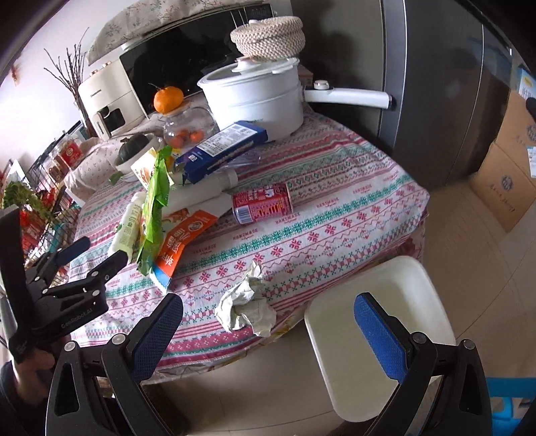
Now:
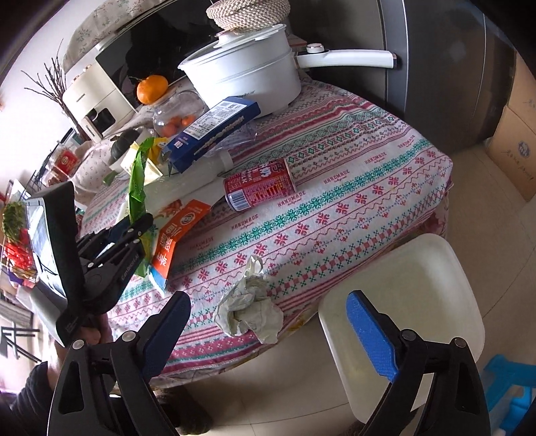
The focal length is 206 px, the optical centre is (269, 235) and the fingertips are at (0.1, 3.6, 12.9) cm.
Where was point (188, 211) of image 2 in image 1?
[195, 220]
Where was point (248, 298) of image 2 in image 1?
[249, 295]
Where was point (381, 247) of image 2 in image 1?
[361, 263]
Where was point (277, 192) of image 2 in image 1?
[277, 210]
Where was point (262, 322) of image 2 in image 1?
[258, 317]
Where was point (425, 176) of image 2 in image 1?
[404, 206]
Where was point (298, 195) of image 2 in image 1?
[293, 215]
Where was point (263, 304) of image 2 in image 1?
[260, 302]
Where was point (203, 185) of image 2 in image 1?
[210, 198]
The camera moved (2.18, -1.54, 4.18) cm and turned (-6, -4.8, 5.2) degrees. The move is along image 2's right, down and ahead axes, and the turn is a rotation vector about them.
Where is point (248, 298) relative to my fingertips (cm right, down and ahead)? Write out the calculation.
In image 1: (249, 295)
Lens distortion: small
With the camera's turn undone = (249, 295) rotated by (6, 4.8, -5.2) degrees = (271, 273)
Parallax in y = 273 − 298 = -25 px
Pixels from centre = 273 − 235 = 38 px
Depth = (focal length × move down − pixels from centre × move ahead) / parallax = (206 × (-1.54) − 38 × 4.18) / (-25) = (-317.24 − 158.84) / (-25) = -476.08 / (-25) = 19.0 cm
Right of the camera ≈ -2.0 cm
Down from the camera ≈ 6.0 cm
From the fingertips = (right, down, depth) − fingertips = (-2.0, 6.0, 19.0) − (0.1, 3.6, 12.9) = (-2.1, 2.4, 6.1) cm
Between the fingers? no
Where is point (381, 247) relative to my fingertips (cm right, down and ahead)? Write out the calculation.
In image 1: (361, 263)
Lens distortion: noticeable, but triangulation still works here
With the camera's turn undone = (361, 263) rotated by (6, 4.8, -5.2) degrees = (383, 232)
Parallax in y = 232 − 247 = -15 px
Pixels from centre = 232 − 235 = -3 px
Depth = (focal length × move down − pixels from centre × move ahead) / parallax = (206 × (-1.54) − (-3) × 4.18) / (-15) = (-317.24 − (-12.54)) / (-15) = -304.7 / (-15) = 20.3 cm
Right of the camera ≈ 12.4 cm
Down from the camera ≈ 1.3 cm
From the fingertips = (right, down, depth) − fingertips = (12.4, 1.3, 20.3) − (0.1, 3.6, 12.9) = (12.3, -2.3, 7.4) cm
Between the fingers? no
